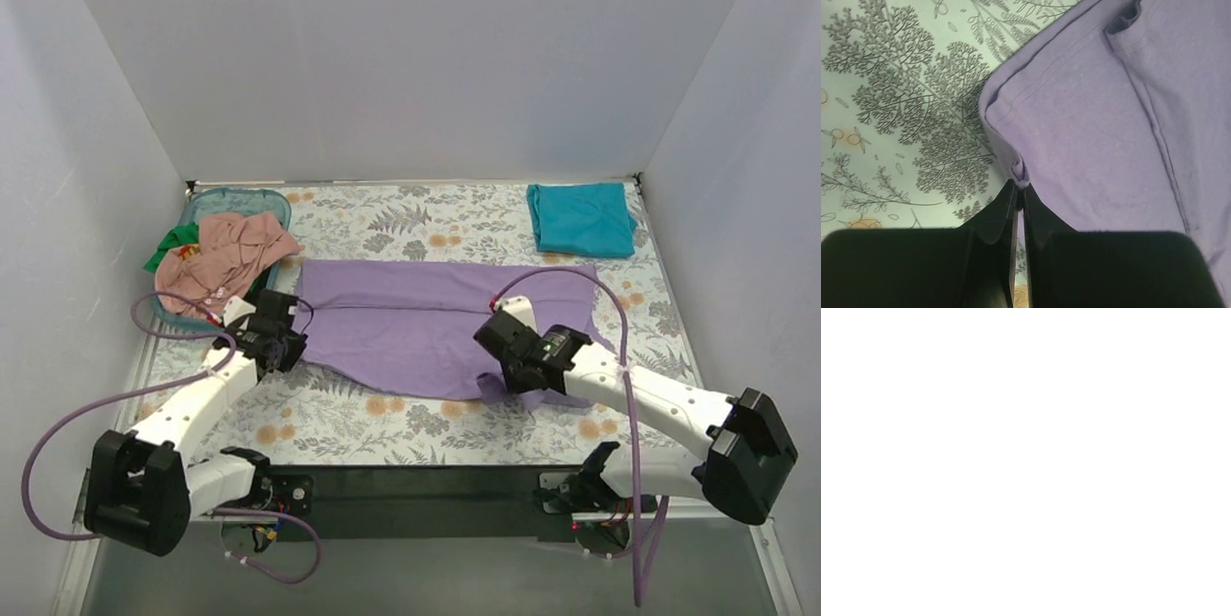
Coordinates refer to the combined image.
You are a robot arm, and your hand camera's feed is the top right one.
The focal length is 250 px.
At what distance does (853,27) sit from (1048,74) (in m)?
0.125

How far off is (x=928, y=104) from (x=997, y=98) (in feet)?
0.153

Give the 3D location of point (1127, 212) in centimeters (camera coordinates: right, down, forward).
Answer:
(12.2, 6.4, 28.7)

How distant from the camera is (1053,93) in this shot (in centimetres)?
19.7

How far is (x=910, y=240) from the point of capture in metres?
0.032

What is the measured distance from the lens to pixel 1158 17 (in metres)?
0.208

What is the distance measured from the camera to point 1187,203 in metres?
0.325

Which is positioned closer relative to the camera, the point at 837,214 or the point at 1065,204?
the point at 837,214

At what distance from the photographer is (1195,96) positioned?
0.260m

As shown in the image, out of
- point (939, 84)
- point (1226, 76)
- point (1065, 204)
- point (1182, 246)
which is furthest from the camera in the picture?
point (1226, 76)

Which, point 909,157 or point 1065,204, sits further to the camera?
point 1065,204

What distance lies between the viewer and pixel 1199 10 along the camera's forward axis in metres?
0.221

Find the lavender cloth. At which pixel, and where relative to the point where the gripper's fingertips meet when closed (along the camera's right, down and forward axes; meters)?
(1103, 122), offset (0.076, -0.048, 0.077)

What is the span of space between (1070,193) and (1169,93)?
4.93 inches

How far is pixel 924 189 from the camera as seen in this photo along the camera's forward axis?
186 mm

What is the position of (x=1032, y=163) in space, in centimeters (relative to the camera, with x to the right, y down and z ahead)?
(0.9, 0.6, 20.9)

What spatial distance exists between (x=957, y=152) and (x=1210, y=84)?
0.269 metres

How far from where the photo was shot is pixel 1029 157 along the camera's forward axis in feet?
0.677
